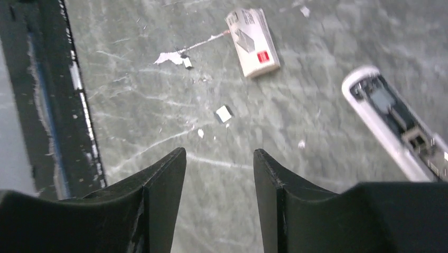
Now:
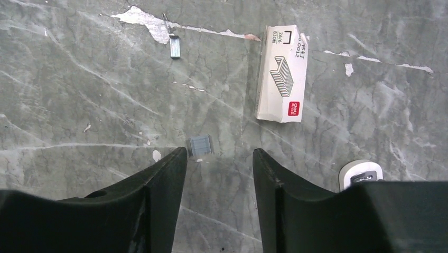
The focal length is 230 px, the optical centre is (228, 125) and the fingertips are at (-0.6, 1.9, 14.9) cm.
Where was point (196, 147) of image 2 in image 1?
[221, 117]
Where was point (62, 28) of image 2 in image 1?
[135, 82]
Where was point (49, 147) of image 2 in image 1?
[146, 150]
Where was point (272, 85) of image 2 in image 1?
[241, 50]
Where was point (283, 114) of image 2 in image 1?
[256, 63]
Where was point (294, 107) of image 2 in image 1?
[262, 55]
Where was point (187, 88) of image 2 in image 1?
[202, 82]
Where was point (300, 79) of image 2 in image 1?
[258, 36]
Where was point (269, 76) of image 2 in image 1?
[237, 46]
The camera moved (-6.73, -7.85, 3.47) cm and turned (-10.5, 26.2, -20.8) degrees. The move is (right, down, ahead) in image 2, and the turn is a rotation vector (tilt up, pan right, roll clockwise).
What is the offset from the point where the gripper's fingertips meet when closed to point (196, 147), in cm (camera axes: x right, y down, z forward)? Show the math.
Same point in image 1: (221, 117)
Lens distortion: small
With the camera's turn undone = (221, 117) rotated by (10.5, -26.2, 20.8) degrees = (119, 47)
Shift in y = 47 − 147 = -100 px
Pixels from centre = 47 − 125 = -78 px
Depth = (focal length × move down − pixels from centre × move ahead) ÷ shift = (230 × (-7.85) − (-78) × 3.47) ÷ (-100) = (-1805.5 − (-270.66)) ÷ (-100) = -1534.84 ÷ (-100) = 15.3 cm
Right of the camera = (x − centre x) × depth ÷ focal length = (196 − 228) × 15.3 ÷ 230 = -2.1 cm
Down from the camera = (y − centre y) × depth ÷ focal length = (147 − 125) × 15.3 ÷ 230 = 1.5 cm
Offset = (right, down, depth) − fingertips = (-2.1, 1.5, 15.3) − (-0.6, 1.9, 14.9) = (-1.5, -0.4, 0.4) cm
Between the fingers? maybe
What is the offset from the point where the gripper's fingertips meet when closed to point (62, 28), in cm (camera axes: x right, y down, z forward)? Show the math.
Same point in image 1: (135, 82)
Lens distortion: small
With the camera's turn undone = (135, 82) rotated by (10.5, -26.2, 20.8) degrees = (3, -60)
Shift in y = -60 − 28 = -88 px
Pixels from centre = -60 − 125 = -185 px
Depth = (focal length × move down − pixels from centre × move ahead) ÷ shift = (230 × (-7.85) − (-185) × 3.47) ÷ (-88) = (-1805.5 − (-641.95)) ÷ (-88) = -1163.55 ÷ (-88) = 13.2 cm
Right of the camera = (x − centre x) × depth ÷ focal length = (62 − 228) × 13.2 ÷ 230 = -9.5 cm
Down from the camera = (y − centre y) × depth ÷ focal length = (28 − 125) × 13.2 ÷ 230 = -5.6 cm
Offset = (right, down, depth) − fingertips = (-9.5, -5.6, 13.2) − (-0.6, 1.9, 14.9) = (-8.9, -7.5, -1.7) cm
Between the fingers? no
